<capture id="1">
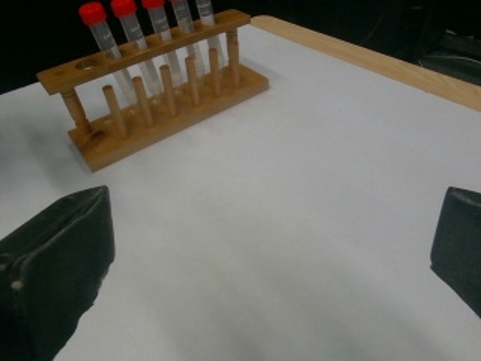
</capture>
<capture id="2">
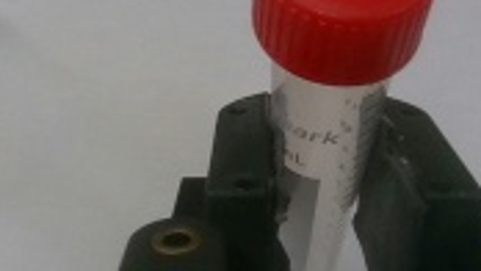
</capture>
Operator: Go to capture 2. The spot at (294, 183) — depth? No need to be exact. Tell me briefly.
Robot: Around 9 centimeters.
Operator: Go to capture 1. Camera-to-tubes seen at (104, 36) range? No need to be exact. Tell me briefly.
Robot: Somewhere near 31 centimeters.
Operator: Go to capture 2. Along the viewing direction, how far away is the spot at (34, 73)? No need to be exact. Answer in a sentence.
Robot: It's 28 centimeters away.
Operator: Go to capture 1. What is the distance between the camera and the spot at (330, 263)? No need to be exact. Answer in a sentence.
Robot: The camera is 25 centimeters from the spot at (330, 263).
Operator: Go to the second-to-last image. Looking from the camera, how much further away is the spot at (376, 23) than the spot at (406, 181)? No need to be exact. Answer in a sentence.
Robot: The spot at (376, 23) sits 110 centimeters further back.
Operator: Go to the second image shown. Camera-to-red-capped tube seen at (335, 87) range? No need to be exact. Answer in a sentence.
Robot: It's about 7 centimeters away.
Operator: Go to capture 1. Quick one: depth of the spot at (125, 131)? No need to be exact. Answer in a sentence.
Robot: It's roughly 34 centimeters from the lens.
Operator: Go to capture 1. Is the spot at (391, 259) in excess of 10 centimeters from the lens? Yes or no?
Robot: yes
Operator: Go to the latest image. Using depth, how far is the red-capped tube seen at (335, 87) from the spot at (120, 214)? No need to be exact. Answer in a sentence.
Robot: It comes to 17 centimeters.
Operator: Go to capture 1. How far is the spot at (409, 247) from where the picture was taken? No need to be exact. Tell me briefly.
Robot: Roughly 25 centimeters from the viewpoint.
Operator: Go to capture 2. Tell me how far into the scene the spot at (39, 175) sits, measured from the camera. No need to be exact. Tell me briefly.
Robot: 24 centimeters.
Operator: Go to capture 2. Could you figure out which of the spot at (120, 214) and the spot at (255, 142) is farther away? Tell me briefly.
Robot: the spot at (120, 214)
